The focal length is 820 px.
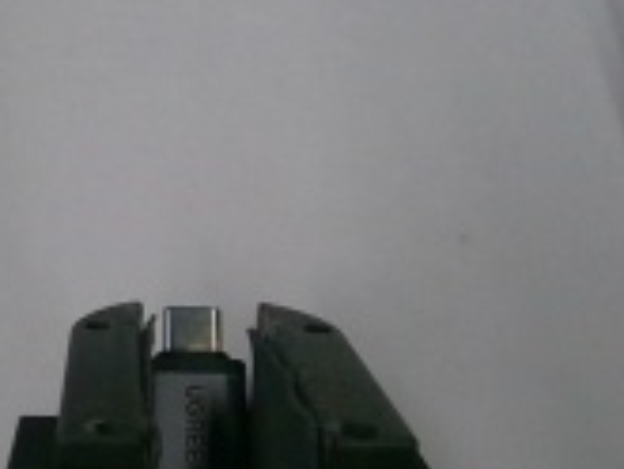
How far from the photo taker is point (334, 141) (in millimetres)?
153

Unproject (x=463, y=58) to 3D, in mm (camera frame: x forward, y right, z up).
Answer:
(162, 26, 31)

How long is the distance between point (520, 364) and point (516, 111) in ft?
0.150

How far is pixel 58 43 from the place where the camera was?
15.5cm

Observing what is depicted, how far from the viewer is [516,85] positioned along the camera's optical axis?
0.161 meters

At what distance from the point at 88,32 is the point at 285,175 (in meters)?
0.048

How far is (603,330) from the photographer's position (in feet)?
0.478

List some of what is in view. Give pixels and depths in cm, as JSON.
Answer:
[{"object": "small grey adapter", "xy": [190, 414], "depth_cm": 8.9}]

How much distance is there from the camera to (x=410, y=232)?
14.8 centimetres

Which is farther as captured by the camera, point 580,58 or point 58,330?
point 580,58

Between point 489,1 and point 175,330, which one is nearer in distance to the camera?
point 175,330

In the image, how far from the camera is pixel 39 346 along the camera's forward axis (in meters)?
0.134

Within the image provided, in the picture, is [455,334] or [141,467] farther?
[455,334]

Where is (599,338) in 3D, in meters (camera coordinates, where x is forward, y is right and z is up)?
(0.145, 0.045, -0.017)

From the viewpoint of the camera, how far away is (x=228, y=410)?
0.090 metres

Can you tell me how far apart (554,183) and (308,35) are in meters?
0.050

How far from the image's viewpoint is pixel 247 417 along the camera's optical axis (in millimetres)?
92

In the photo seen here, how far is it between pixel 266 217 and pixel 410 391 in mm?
38
